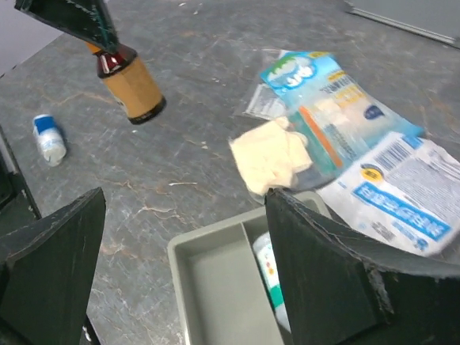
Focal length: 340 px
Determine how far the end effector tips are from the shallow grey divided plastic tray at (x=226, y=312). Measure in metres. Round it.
0.19 m
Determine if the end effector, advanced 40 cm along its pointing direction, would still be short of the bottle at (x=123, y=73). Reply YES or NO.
NO
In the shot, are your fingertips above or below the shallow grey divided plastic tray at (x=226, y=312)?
above
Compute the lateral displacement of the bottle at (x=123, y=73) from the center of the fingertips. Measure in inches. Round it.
2 in to the left
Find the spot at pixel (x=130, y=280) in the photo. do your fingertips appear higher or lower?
higher
